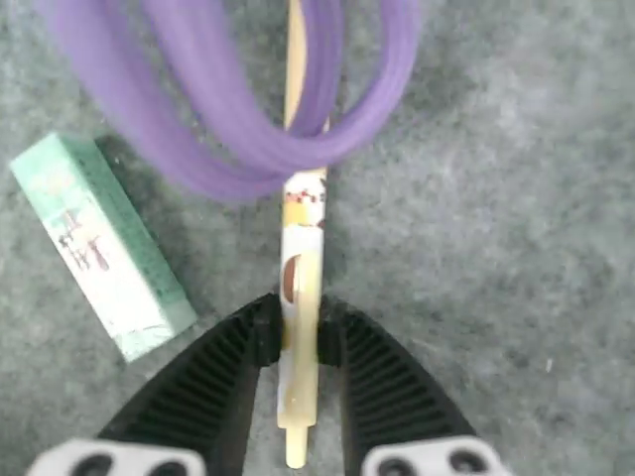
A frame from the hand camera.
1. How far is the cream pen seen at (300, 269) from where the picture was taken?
Approx. 11.7 cm.
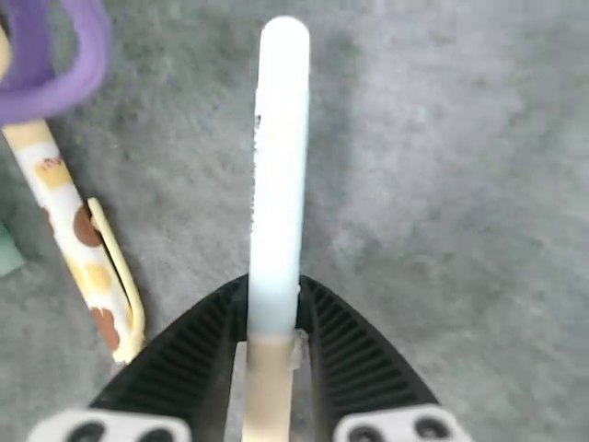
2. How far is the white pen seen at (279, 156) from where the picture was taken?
Approx. 10.6 cm.
